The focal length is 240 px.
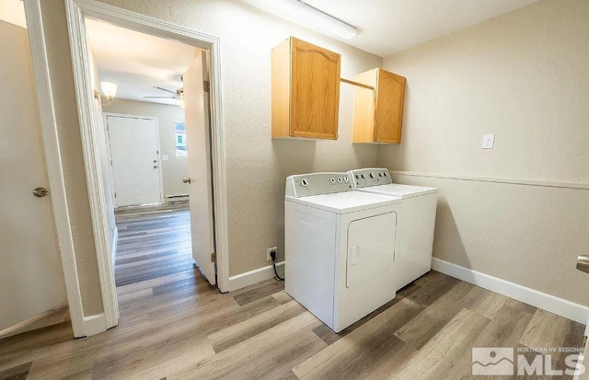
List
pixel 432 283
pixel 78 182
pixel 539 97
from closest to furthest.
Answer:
pixel 78 182 → pixel 539 97 → pixel 432 283

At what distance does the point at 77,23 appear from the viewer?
4.31 ft

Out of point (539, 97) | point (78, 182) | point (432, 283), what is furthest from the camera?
point (432, 283)

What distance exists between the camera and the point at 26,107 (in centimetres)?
148

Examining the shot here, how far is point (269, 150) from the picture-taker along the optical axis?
2082mm

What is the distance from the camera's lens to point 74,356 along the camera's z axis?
4.52 feet

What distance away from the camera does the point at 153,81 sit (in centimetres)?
379

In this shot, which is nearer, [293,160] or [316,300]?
[316,300]

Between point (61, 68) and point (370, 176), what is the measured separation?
2.42m

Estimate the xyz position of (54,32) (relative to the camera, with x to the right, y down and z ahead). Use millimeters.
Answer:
(-1300, -853, 1286)

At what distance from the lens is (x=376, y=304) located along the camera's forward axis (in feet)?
5.92

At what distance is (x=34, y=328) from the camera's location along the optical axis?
1585 millimetres

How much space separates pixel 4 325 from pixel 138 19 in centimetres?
207

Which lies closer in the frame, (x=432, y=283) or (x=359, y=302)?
(x=359, y=302)

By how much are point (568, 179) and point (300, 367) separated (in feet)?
7.31

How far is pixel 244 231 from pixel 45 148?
134 centimetres

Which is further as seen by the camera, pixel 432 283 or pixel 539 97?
pixel 432 283

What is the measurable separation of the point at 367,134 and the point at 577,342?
2.08 metres

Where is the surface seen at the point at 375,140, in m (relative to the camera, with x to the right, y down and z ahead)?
(0.82, -0.50, 2.40)

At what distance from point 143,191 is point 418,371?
5.73 meters

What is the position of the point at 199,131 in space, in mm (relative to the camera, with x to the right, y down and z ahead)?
(-824, -509, 2051)

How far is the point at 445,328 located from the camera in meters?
1.62

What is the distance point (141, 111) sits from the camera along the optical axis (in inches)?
203
